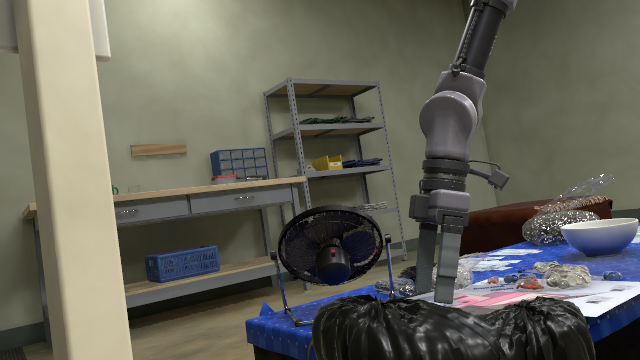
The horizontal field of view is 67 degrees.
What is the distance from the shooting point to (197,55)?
3823 mm

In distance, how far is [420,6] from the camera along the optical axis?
541.8 cm

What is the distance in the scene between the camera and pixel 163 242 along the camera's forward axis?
3479 mm

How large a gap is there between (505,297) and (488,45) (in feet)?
1.198

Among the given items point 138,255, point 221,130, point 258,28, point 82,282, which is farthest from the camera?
point 258,28

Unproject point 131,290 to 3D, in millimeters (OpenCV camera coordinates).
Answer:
(-1100, 645, 2826)

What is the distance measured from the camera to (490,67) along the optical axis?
5.616m

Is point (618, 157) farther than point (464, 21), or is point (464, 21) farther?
point (464, 21)

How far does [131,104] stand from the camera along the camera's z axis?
3.483 metres

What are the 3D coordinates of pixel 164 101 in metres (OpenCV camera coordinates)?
(-1.163, -0.587, 3.623)

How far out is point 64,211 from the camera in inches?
11.11

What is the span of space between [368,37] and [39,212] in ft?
15.993

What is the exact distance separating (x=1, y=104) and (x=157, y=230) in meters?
1.255

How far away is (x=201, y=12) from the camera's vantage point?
3.893 m

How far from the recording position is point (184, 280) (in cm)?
293.9

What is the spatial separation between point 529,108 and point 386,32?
177.2 cm

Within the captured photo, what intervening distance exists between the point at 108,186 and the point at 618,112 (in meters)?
5.201

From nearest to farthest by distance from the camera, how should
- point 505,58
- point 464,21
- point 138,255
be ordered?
point 138,255
point 505,58
point 464,21

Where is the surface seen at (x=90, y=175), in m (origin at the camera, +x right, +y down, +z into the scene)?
(-0.140, -0.003, 0.295)

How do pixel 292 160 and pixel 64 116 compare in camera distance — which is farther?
pixel 292 160

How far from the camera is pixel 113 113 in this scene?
3405 millimetres

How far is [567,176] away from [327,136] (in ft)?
8.453

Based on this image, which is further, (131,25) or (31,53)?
(131,25)
